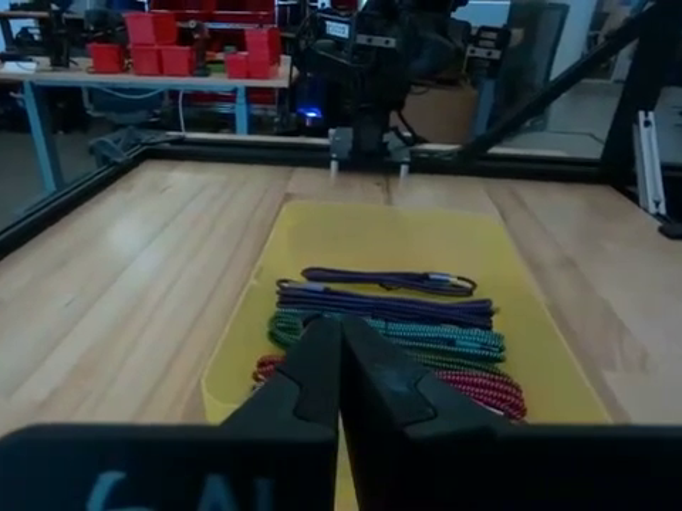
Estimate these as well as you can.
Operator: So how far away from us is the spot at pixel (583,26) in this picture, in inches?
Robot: 129 in
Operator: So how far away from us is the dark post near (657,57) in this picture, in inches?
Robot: 26 in
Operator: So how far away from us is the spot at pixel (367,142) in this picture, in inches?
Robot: 28 in
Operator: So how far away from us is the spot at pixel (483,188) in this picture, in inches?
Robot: 27 in
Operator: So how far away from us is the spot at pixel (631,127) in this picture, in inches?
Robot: 27 in
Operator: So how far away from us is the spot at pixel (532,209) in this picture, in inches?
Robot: 25 in
